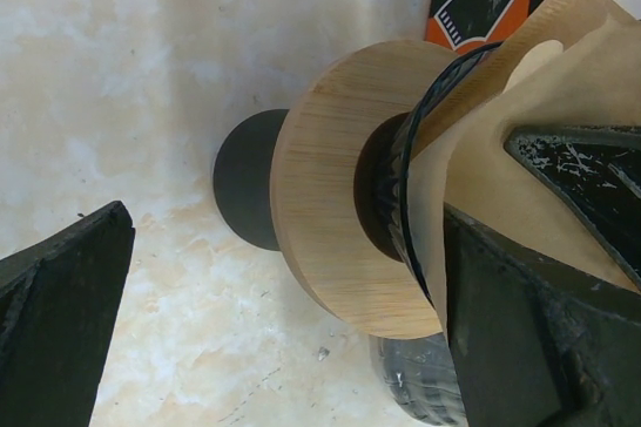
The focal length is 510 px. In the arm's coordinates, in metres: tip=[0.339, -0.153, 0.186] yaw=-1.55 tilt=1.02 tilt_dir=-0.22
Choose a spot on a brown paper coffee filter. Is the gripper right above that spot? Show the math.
Brown paper coffee filter: pixel (604, 82)
Going straight down, the gripper lands at: (175, 208)
Error right in the picture ≈ 0.091 m
Error up in the picture ≈ 0.039 m
Picture right, in the arm's axes = (cos(yaw), sin(yaw)) = (cos(-1.55), sin(-1.55)) = (0.021, -1.000)
Picture up, in the arm's axes = (-sin(yaw), cos(yaw)) = (1.000, 0.021)
Move = error right · picture right + error up · picture up = 0.091 · (0.021, -1.000) + 0.039 · (1.000, 0.021) = (0.041, -0.090) m
New position = tip + move = (0.339, -0.153) + (0.041, -0.090) = (0.380, -0.243) m
Distance to move = √(0.041² + (-0.090)²) = 0.099 m
Lined up (within 0.02 m)? 0.099 ≥ 0.02, so no
